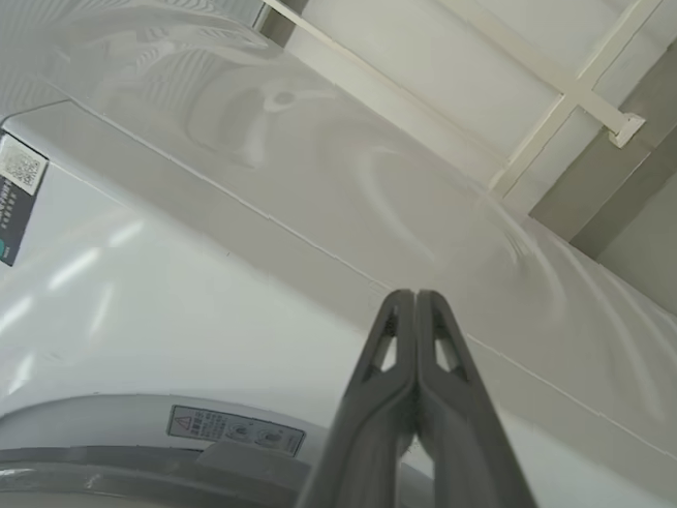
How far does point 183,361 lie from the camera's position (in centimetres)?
25.8

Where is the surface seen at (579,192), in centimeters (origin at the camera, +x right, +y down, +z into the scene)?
(51.8, -13.1, 105.6)

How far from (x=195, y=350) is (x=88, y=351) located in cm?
5.7

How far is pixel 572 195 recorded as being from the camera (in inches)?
41.63

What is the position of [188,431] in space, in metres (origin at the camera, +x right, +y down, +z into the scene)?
(-0.075, 0.089, 0.274)

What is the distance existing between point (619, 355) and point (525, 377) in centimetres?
17.8

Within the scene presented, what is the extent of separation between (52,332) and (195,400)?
7.8 centimetres

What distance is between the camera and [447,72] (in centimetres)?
97.1

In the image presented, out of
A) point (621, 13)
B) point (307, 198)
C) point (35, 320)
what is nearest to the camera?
point (35, 320)

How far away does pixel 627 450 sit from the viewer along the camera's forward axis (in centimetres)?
29.0

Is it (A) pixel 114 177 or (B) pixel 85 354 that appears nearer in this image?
(A) pixel 114 177

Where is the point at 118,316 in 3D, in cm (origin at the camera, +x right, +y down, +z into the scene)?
(-10.3, 2.9, 25.5)

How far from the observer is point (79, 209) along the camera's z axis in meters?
0.236

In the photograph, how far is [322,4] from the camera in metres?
0.944

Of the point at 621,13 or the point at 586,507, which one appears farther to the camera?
the point at 621,13

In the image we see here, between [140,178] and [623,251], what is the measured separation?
3.273 ft

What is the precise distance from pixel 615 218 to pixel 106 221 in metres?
1.000

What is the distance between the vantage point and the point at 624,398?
13.83 inches

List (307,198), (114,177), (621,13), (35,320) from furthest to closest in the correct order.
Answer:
(621,13) → (307,198) → (35,320) → (114,177)

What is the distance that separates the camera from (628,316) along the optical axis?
1.723 ft

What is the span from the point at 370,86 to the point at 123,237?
84.5 centimetres

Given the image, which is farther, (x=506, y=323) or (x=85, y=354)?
(x=506, y=323)

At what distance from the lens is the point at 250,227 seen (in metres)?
0.260
